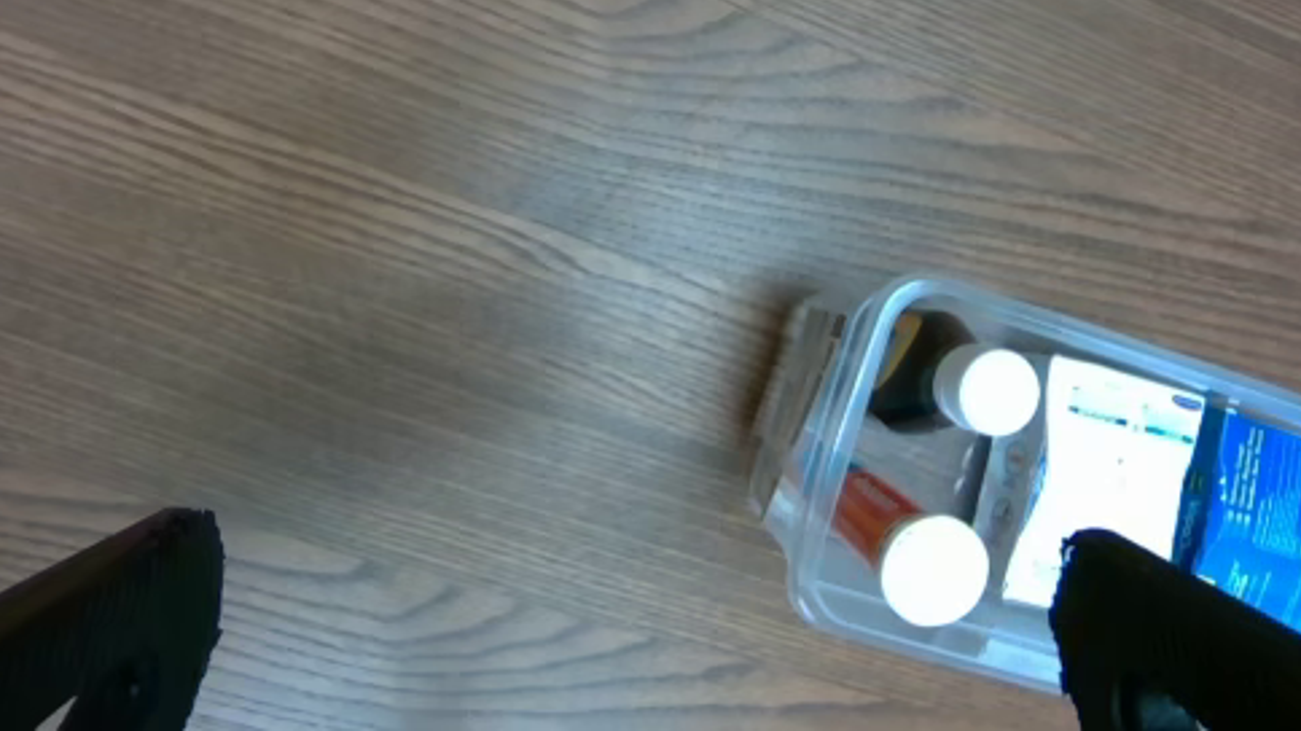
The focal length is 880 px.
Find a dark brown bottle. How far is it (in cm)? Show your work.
Pixel: (934, 331)
Edge pixels: (907, 430), (934, 312)
Size in the image = √((934 − 907)² + (430 − 312)²) = 121 px
Actual size ≈ 4.8 cm
Distance = focal length × actual size / size in the image = 880 × 4.8 / 121 = 34.9 cm
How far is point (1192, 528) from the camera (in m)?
0.395
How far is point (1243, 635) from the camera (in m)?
0.069
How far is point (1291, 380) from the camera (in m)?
0.449
